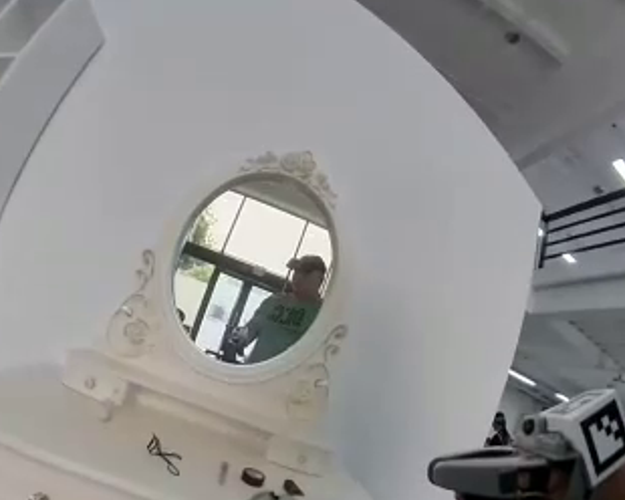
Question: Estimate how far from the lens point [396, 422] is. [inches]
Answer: Approximately 34.9 in.

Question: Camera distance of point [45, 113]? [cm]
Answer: The camera is 83.2 cm from point [45, 113].

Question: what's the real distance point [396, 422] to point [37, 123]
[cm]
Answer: About 156.9 cm.

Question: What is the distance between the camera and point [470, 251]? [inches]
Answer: Roughly 44.6 in from the viewpoint.

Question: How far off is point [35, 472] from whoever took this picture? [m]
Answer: About 0.268 m.

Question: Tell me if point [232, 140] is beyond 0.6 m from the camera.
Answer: Yep

